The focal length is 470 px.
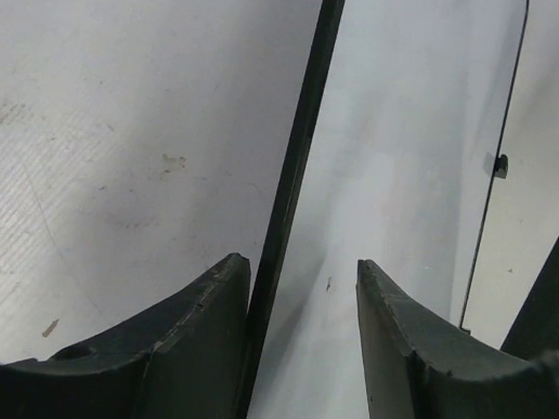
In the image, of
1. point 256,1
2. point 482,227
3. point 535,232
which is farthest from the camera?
point 535,232

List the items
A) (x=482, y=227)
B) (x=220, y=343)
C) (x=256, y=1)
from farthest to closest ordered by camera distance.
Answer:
(x=482, y=227), (x=256, y=1), (x=220, y=343)

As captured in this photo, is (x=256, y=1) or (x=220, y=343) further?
(x=256, y=1)

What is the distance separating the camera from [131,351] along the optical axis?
78 mm

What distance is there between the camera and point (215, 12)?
32.2 centimetres

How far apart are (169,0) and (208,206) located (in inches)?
5.36

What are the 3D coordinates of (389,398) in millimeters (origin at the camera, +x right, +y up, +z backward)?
(23, -39, -94)

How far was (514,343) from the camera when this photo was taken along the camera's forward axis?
1.443ft

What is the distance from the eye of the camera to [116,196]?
0.30 meters

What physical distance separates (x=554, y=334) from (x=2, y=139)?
0.51 meters

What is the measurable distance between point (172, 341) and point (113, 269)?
9.28 inches

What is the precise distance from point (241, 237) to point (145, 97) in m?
0.11

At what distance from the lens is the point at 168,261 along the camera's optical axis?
0.32 m

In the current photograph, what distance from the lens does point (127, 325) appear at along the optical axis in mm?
94

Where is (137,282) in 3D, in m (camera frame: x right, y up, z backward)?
(-0.091, -0.047, -0.309)

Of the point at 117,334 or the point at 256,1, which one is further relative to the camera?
the point at 256,1

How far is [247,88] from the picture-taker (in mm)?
333

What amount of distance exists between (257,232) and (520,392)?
0.987 ft

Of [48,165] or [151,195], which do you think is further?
[151,195]

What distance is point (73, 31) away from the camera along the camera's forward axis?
291mm

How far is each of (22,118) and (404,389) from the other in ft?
0.92

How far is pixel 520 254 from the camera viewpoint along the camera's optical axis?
1.446 ft

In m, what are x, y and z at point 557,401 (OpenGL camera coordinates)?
(0.022, -0.015, -0.035)
